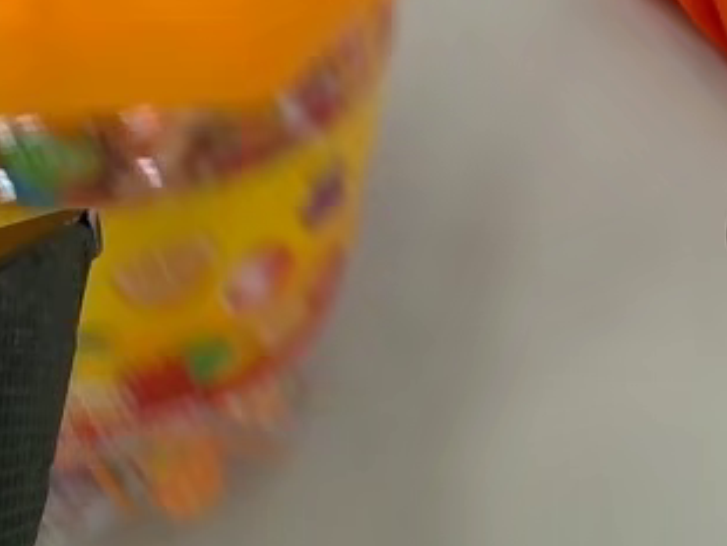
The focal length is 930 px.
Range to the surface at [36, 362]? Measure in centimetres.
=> 8.7
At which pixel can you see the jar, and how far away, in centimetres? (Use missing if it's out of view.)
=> [66, 76], 13.2 cm
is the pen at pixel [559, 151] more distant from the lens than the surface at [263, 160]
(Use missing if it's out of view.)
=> missing
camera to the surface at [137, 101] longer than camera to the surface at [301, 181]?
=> No
